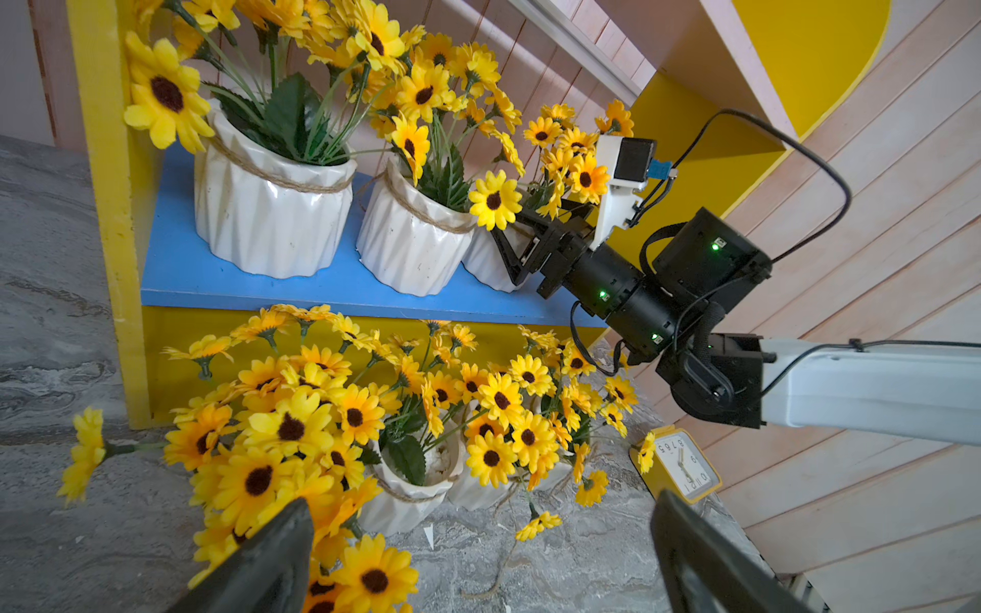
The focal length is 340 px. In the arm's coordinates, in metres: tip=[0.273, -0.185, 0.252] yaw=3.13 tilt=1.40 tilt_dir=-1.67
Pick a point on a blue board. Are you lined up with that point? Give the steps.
Blue board: at (192, 279)
Going straight down, the gripper lands at: (378, 603)
Gap right in the picture ≈ -0.147 m
Gap up in the picture ≈ 0.129 m
Picture right, in the arm's axes = (cos(yaw), sin(yaw)) = (cos(3.13), sin(3.13)) = (-1.000, 0.012)
Picture up, in the arm's axes = (-sin(yaw), cos(yaw)) = (-0.012, -1.000)
Move = gap right × picture right + gap up × picture up = -0.147 × (-1.000, 0.012) + 0.129 × (-0.012, -1.000) = (0.145, -0.131) m
Target = tip + move = (0.273, -0.185) + (0.145, -0.131) = (0.418, -0.316) m
Distance to move = √(0.145² + (-0.131)²) = 0.195 m
Lined up (within 0.02 m)? 0.195 ≥ 0.02, so no
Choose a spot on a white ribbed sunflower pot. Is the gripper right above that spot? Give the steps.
White ribbed sunflower pot: at (271, 205)
Going straight down, the gripper lands at: (378, 603)
Gap right in the picture ≈ -0.120 m
Gap up in the picture ≈ 0.152 m
Picture right, in the arm's axes = (cos(yaw), sin(yaw)) = (cos(3.13), sin(3.13)) = (-1.000, 0.012)
Picture up, in the arm's axes = (-sin(yaw), cos(yaw)) = (-0.012, -1.000)
Move = gap right × picture right + gap up × picture up = -0.120 × (-1.000, 0.012) + 0.152 × (-0.012, -1.000) = (0.118, -0.153) m
Target = tip + move = (0.273, -0.185) + (0.118, -0.153) = (0.391, -0.338) m
Distance to move = √(0.118² + (-0.153)²) = 0.193 m
Lined up (within 0.02 m)? 0.193 ≥ 0.02, so no
